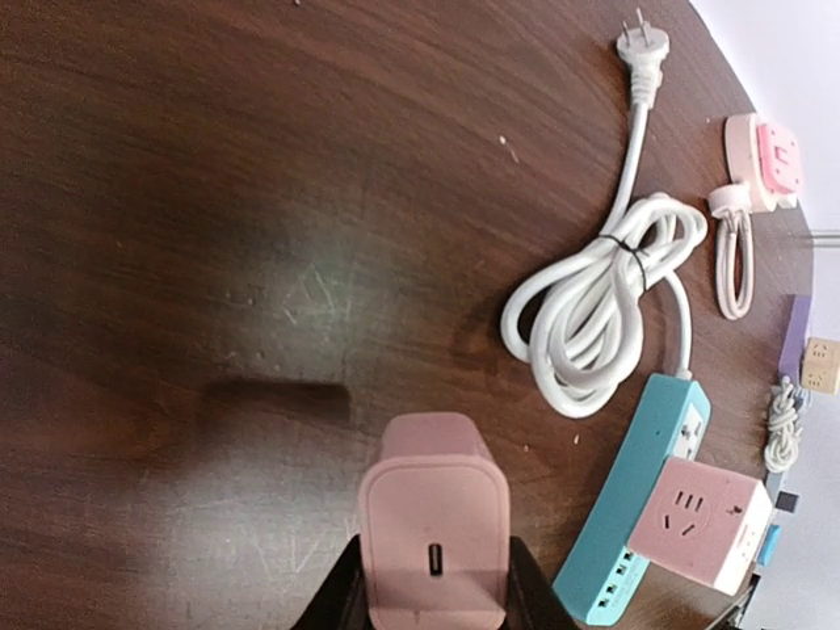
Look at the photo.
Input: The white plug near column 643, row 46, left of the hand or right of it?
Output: Right.
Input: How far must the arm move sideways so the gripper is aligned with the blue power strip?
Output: 9.1 cm right.
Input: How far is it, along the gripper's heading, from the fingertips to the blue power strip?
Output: 6.9 cm.
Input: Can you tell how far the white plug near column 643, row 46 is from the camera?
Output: 21.0 cm.
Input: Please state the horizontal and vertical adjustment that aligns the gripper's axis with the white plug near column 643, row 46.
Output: 12.6 cm right, 15.6 cm up.
